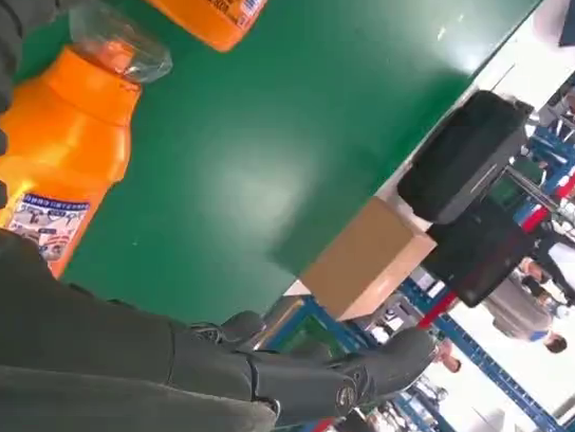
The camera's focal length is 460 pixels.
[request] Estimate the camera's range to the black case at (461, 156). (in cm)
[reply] 79.2 cm
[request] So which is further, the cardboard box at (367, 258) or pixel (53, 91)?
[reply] the cardboard box at (367, 258)
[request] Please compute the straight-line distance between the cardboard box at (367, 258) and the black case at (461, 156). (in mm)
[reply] 246 mm
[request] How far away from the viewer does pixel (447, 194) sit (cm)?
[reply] 80.7 cm
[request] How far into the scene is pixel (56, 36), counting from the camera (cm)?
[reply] 28.8 cm
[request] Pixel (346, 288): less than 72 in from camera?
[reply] yep
